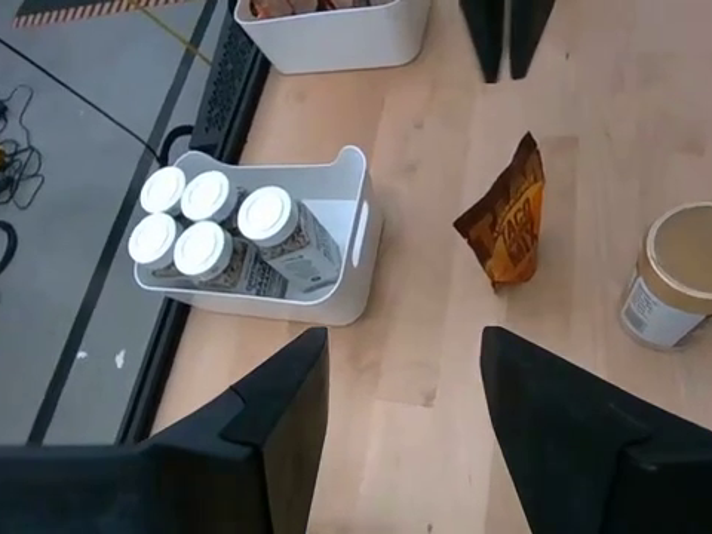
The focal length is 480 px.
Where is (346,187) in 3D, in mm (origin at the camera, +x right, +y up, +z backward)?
(-9, 73, -445)

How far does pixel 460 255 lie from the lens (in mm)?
410

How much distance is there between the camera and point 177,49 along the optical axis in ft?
7.031

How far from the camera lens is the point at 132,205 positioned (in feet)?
5.988

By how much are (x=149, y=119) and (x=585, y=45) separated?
1934 mm

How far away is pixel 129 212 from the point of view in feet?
5.960

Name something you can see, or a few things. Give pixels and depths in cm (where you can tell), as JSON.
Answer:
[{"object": "tan-topped tub", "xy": [696, 275], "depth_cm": 24.6}, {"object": "dark brown pouch", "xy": [508, 223], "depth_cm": 31.6}, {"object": "white tray", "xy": [331, 289]}]

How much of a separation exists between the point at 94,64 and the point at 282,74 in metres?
2.238

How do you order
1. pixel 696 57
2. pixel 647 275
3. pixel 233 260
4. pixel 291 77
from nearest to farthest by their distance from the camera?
pixel 647 275 < pixel 233 260 < pixel 696 57 < pixel 291 77

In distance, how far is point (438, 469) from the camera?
34.9 cm

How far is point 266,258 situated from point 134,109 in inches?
79.80

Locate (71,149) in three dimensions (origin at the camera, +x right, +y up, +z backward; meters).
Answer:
(-1.244, 0.516, -2.099)

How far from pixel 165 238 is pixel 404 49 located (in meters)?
0.307

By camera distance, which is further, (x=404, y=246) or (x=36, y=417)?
(x=36, y=417)

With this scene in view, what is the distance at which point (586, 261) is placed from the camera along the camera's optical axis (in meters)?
0.374

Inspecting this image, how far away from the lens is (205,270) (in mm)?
351

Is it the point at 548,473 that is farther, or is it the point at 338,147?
the point at 338,147

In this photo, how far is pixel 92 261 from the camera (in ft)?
5.819
